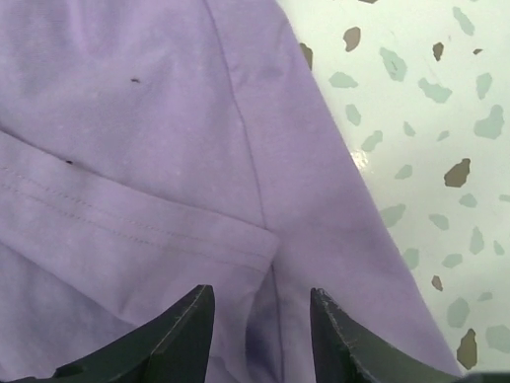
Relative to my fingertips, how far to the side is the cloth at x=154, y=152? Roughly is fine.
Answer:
Left 0.05m.
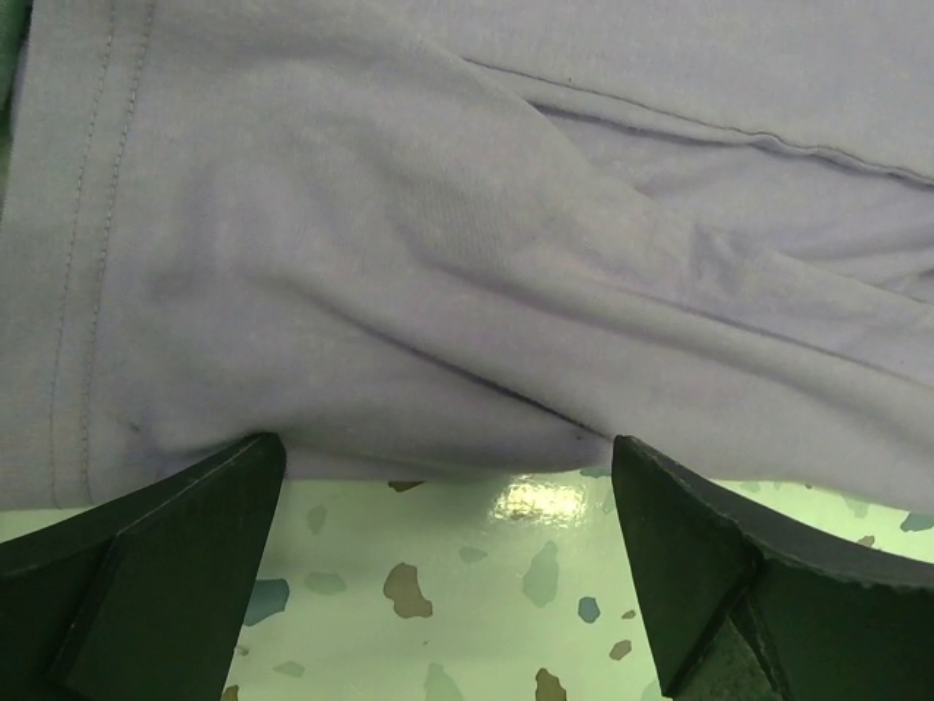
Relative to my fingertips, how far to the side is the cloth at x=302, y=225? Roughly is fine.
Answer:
Left 0.04m.
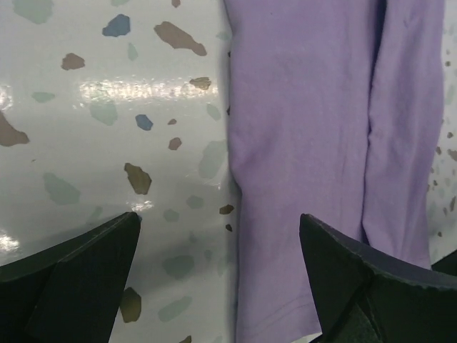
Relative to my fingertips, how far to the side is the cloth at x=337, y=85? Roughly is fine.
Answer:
Right 0.09m.
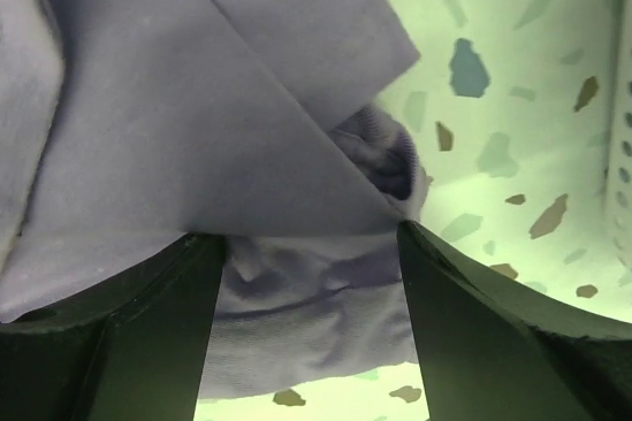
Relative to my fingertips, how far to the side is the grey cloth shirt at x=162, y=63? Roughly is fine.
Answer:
Left 0.04m.
